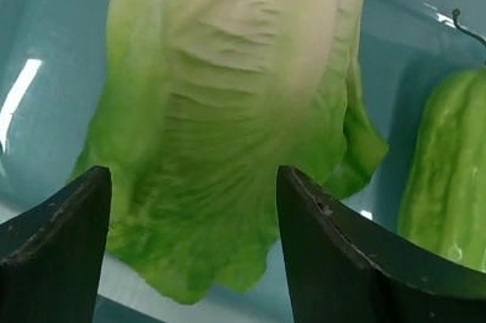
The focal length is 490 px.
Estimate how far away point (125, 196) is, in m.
0.172
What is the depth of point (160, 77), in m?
0.162
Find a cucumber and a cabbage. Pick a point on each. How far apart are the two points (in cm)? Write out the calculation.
Cucumber: at (469, 167), depth ≈ 20.8 cm
Cabbage: at (237, 69), depth ≈ 15.7 cm
Offset in the image plane ≈ 11.1 cm
Depth offset = 20.8 − 15.7 = 5.1 cm
Total distance = √(offset in the image plane² + depth offset²) = √(11.1² + 5.1²) = 12.2 cm
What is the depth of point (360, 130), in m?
0.202
